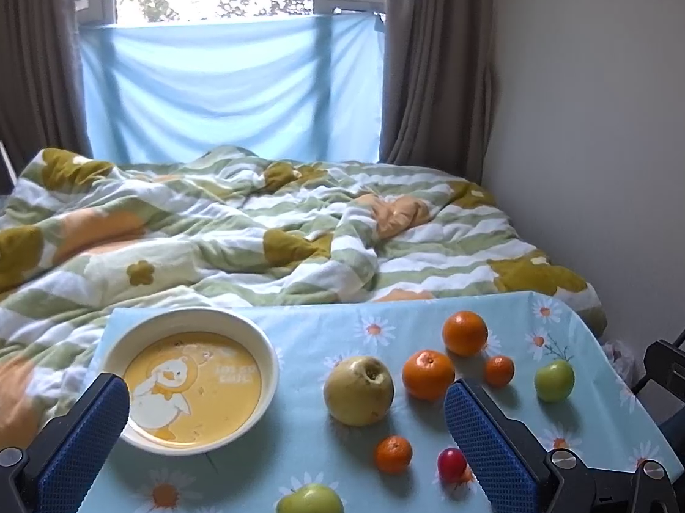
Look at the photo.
1. I'd like to know the width of the yellow pear.
0.069m
2. whats closer to the camera the cream bowl or the yellow pear
the yellow pear
3. I want to know how far the rumpled green-striped quilt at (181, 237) is from the camera.
0.914m
